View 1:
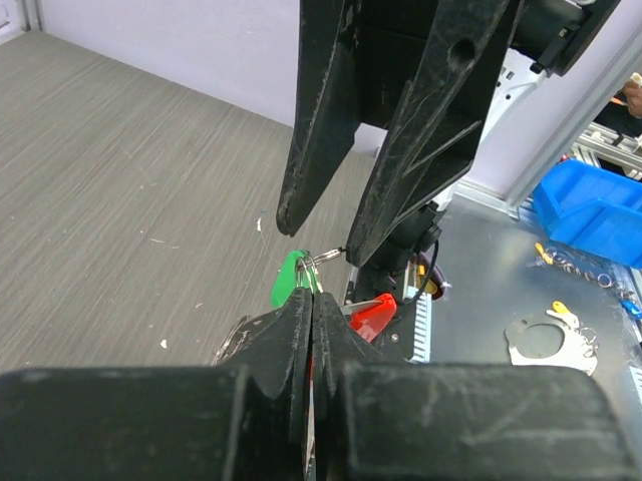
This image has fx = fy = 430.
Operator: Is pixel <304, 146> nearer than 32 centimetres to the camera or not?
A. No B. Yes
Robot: B
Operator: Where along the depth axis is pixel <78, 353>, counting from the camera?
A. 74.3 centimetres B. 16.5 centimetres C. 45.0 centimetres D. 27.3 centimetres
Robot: C
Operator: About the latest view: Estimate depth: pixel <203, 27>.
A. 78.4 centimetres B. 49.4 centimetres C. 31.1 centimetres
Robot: A
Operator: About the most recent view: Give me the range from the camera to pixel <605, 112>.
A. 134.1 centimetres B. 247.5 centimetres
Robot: A
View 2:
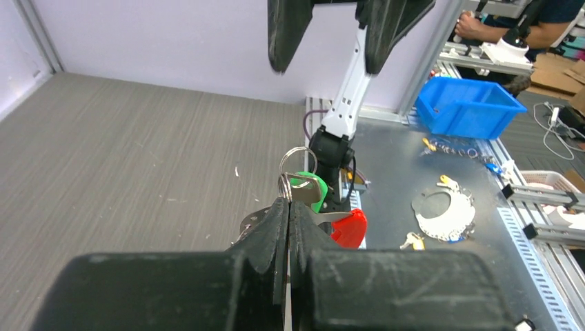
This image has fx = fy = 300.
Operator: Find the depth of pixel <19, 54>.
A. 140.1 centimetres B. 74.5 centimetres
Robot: B
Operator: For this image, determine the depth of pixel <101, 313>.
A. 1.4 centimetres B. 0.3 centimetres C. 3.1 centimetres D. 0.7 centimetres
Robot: C
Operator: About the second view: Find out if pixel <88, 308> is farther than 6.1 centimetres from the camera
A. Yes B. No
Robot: B
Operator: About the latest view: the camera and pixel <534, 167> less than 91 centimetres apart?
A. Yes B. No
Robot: B
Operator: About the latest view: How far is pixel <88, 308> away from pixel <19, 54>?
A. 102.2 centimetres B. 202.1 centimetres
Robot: A
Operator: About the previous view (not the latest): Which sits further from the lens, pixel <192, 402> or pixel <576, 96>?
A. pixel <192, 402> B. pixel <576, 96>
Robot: B
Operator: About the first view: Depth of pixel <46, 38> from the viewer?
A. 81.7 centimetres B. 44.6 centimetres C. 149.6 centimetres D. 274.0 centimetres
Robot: A
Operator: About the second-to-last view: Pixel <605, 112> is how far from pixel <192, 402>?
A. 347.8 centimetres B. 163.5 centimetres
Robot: B
